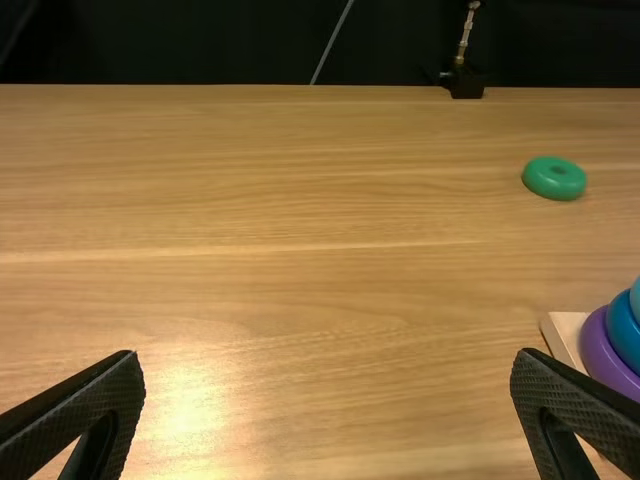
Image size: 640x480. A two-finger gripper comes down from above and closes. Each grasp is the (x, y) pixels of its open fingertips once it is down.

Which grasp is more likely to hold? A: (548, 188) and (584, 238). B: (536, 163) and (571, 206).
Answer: B

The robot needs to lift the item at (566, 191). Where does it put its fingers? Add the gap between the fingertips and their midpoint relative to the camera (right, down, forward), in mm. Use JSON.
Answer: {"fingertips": [[512, 169], [593, 197]], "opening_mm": 80, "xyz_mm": [232, -56, 395]}

